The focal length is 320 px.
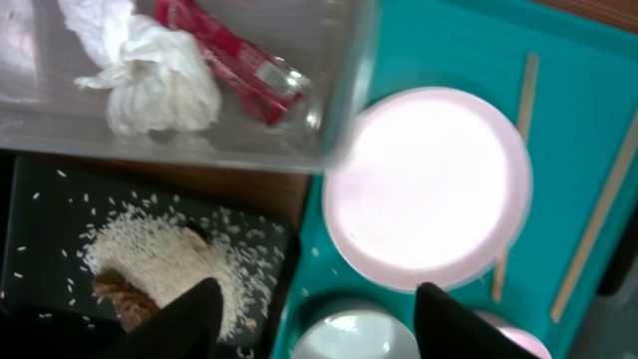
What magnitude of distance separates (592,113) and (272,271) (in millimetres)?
333

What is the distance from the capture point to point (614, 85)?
29.1cm

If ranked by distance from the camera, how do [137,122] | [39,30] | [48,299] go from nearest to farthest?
[137,122] < [39,30] < [48,299]

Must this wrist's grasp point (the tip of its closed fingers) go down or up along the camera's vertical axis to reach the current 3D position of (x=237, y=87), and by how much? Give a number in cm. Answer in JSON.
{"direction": "up", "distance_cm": 10.5}

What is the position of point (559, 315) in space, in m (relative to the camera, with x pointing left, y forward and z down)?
(-0.254, 0.339, 0.143)

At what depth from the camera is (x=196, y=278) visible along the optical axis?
0.301 metres

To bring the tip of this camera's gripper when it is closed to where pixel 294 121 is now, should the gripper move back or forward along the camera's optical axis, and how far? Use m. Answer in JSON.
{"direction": "forward", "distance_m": 0.181}

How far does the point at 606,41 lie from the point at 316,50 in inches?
9.76

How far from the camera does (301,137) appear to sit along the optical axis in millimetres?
280

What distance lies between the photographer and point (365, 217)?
30.3cm

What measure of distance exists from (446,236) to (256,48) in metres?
0.240

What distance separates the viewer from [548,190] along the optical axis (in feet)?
1.022

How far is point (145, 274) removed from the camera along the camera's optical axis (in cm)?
30.0

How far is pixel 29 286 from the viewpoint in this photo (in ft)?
0.985

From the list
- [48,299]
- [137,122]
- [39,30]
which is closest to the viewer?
[137,122]

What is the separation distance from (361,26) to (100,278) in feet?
1.030

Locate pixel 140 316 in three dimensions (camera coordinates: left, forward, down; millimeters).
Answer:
(163, 291, 123)

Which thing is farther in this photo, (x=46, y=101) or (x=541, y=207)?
(x=541, y=207)

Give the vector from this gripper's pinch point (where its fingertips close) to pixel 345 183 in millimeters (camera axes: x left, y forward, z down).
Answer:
(-24, 197, -31)

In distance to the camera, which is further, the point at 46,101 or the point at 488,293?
the point at 488,293

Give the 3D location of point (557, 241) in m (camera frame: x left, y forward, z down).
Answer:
(-0.241, 0.325, 0.062)

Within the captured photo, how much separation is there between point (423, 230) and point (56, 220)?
336 mm

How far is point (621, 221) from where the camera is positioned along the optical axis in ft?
1.024

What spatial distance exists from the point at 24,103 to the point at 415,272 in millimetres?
375

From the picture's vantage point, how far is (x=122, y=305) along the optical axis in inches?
11.28

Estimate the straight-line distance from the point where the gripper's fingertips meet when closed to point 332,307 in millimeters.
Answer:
235

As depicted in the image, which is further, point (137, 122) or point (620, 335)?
point (620, 335)
